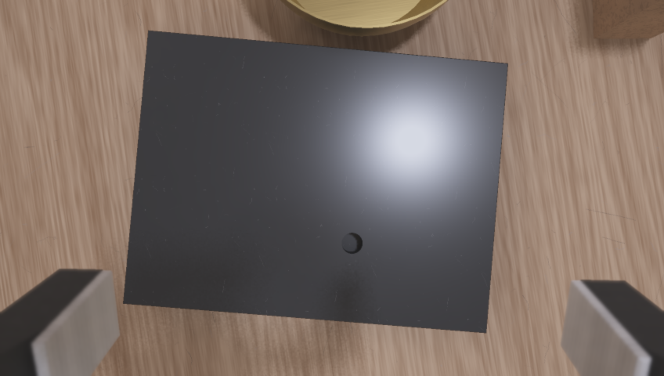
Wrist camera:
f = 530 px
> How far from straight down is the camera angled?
~2 degrees
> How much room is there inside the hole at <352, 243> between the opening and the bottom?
~0.013 metres
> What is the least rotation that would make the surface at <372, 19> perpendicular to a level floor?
~90 degrees
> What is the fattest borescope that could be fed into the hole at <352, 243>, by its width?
~0.012 metres
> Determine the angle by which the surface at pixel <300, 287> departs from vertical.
~90 degrees
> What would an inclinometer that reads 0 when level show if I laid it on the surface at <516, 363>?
~0 degrees
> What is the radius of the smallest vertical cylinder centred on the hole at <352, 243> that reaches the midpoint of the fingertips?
~0.015 metres
